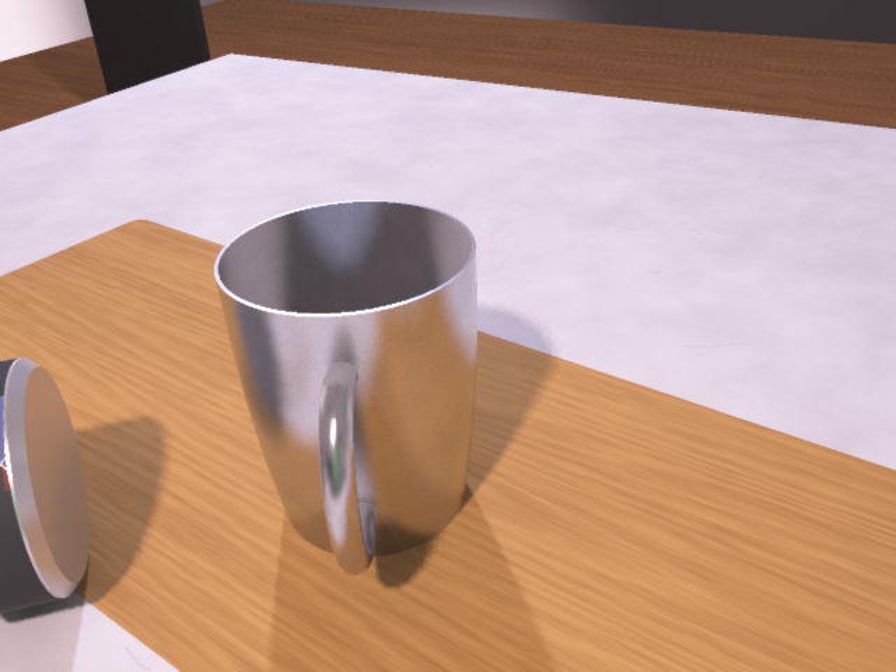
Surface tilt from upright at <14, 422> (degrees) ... 39°
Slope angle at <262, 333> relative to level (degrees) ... 90°
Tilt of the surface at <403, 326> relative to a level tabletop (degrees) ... 90°
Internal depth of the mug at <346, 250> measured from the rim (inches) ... 4.1 in
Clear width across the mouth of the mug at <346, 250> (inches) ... 3.4 in
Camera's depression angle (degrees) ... 31°
